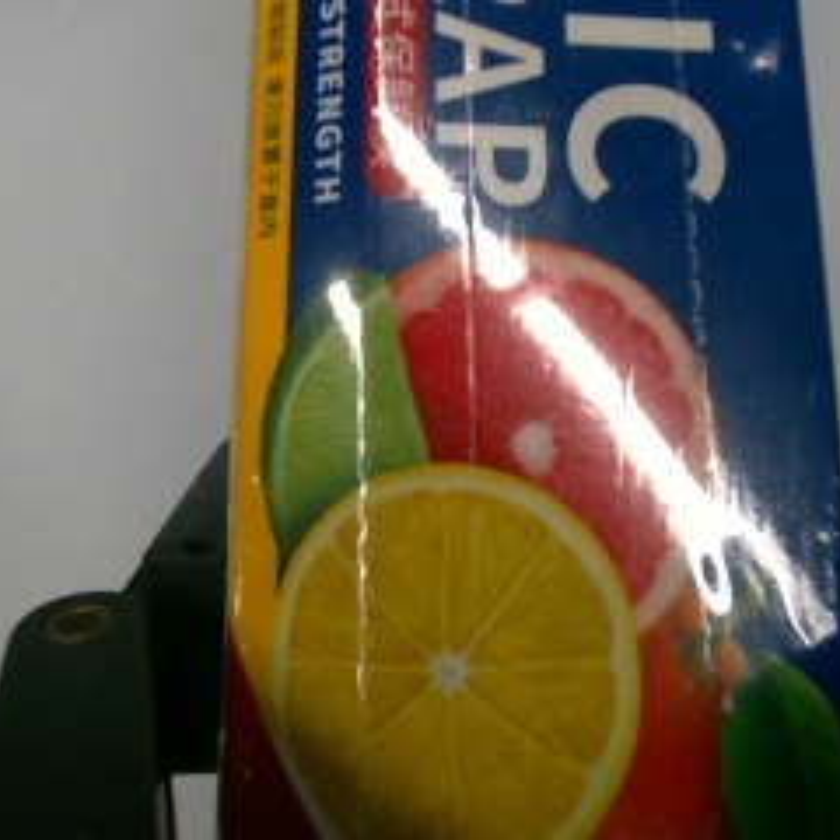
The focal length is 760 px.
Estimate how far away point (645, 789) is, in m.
0.063
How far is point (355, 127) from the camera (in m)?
0.076
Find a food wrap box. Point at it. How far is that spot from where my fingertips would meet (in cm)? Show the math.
Where the fingertips would meet: at (486, 464), depth ≈ 11.2 cm
Food wrap box: at (544, 656), depth ≈ 6.5 cm
Forward = object depth - fingertip depth = 6.5 - 11.2 = -4.7 cm
Right of the fingertips ≈ 0.1 cm
Down from the fingertips ≈ 1.4 cm
Distance = sqrt(forward^2 + right^2 + down^2) = sqrt((-4.7)^2 + 0.1^2 + 1.4^2) = 4.9 cm
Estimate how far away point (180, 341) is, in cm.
19.6
